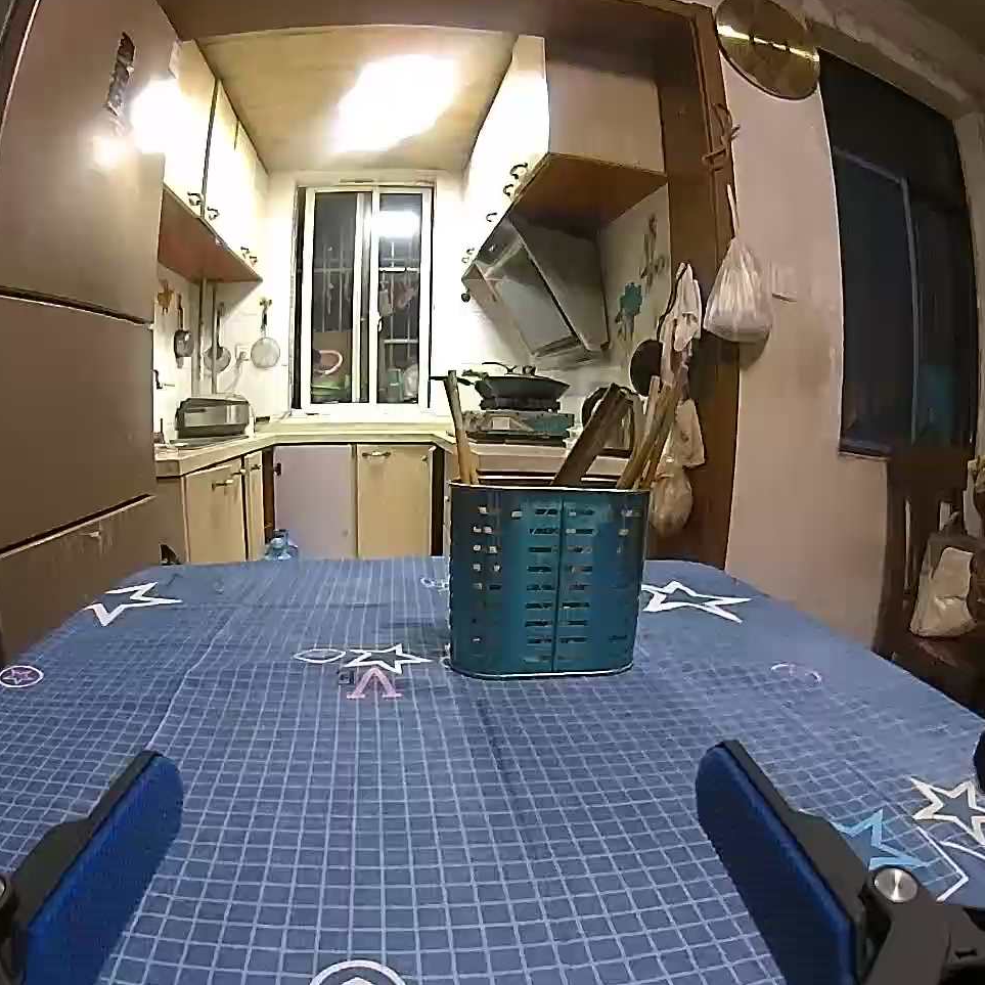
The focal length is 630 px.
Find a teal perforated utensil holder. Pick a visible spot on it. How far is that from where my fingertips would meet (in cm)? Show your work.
Where the fingertips would meet: pixel (440, 748), depth ≈ 13.1 cm
Teal perforated utensil holder: pixel (545, 583), depth ≈ 44.7 cm
Forward = object depth - fingertip depth = 44.7 - 13.1 = 31.6 cm
Right of the fingertips ≈ 7.5 cm
Down from the fingertips ≈ -3.5 cm
Total distance = √(forward² + right² + down²) = √(31.6² + 7.5² + (-3.5)²) = 32.7 cm
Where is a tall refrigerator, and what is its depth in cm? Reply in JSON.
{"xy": [29, 338], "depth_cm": 68.5}
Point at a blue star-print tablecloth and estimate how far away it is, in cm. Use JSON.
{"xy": [438, 829], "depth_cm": 28.5}
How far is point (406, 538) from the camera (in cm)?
311.9
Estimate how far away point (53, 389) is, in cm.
76.9
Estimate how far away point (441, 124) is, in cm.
239.8
